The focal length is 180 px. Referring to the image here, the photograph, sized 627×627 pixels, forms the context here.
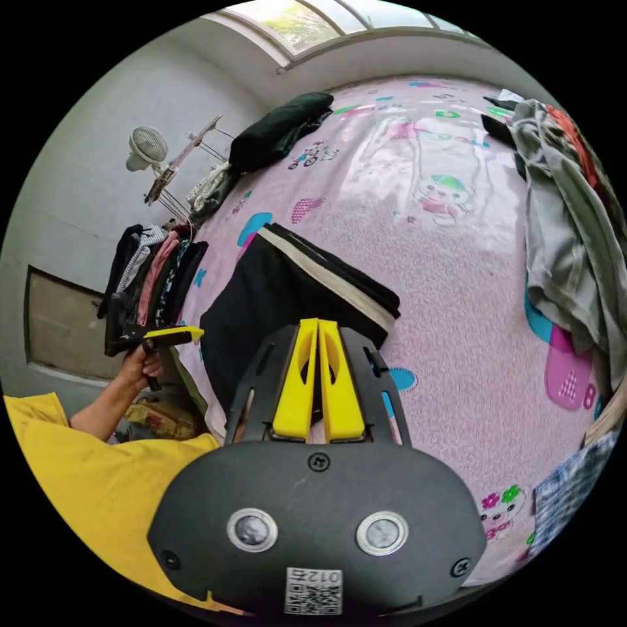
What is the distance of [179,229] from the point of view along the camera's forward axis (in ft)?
2.464

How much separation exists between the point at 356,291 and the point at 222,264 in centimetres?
43.9

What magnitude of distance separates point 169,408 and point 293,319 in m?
2.012

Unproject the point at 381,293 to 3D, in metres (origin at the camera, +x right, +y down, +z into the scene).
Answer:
(0.069, -0.027, 0.181)

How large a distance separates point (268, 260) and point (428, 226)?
248mm

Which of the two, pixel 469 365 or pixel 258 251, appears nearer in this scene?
pixel 469 365

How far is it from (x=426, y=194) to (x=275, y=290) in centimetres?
28.6

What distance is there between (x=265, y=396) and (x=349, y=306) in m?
0.145

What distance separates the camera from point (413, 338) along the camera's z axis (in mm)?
195

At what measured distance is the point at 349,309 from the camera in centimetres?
19.5

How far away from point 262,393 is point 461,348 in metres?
0.208

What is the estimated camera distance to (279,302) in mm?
254

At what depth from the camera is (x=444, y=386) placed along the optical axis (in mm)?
164

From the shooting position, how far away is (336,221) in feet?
0.956

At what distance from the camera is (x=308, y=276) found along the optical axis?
0.738 feet

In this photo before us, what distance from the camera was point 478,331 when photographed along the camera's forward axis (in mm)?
157

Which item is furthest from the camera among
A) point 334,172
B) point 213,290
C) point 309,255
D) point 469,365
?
point 213,290

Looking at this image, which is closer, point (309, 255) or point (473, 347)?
point (473, 347)

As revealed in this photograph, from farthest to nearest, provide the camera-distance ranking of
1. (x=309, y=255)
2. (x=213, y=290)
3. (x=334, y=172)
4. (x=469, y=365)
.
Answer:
(x=213, y=290), (x=334, y=172), (x=309, y=255), (x=469, y=365)

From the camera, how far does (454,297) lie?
0.180 m

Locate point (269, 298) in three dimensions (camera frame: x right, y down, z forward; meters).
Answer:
(-0.066, -0.031, 0.263)

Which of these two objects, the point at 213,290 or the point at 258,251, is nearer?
the point at 258,251

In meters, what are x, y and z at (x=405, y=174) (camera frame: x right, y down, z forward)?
(0.167, -0.262, 0.246)
